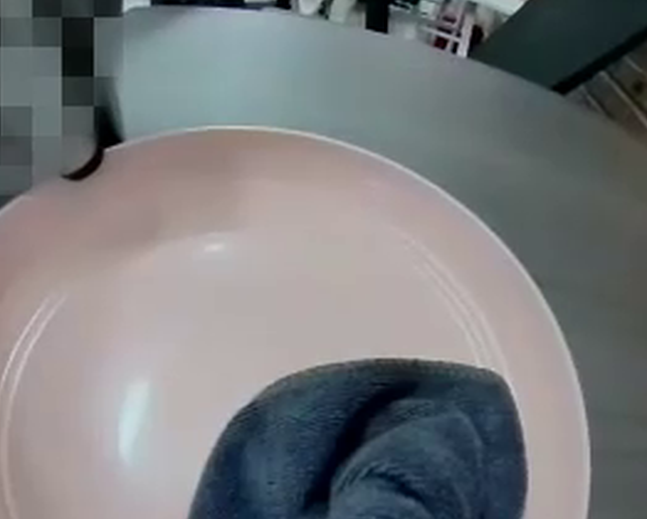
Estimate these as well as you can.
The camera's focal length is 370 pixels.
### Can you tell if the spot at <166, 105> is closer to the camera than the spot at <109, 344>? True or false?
false

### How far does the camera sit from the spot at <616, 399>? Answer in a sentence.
Looking through the camera, the spot at <616, 399> is about 5.8 in away.

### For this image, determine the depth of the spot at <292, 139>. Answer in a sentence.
From the lens, the spot at <292, 139> is about 7.7 in away.

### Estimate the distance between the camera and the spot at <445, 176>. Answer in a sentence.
The spot at <445, 176> lies at roughly 10.0 in from the camera.

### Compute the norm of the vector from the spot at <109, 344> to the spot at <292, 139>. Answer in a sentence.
The Euclidean distance from the spot at <109, 344> to the spot at <292, 139> measures 5.0 in.

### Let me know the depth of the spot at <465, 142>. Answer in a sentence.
In this image, the depth of the spot at <465, 142> is roughly 11.6 in.

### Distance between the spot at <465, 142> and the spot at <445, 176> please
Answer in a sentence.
The distance separating the spot at <465, 142> and the spot at <445, 176> is roughly 2.5 in.

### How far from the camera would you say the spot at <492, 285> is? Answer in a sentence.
The distance between the lens and the spot at <492, 285> is 6.1 in.

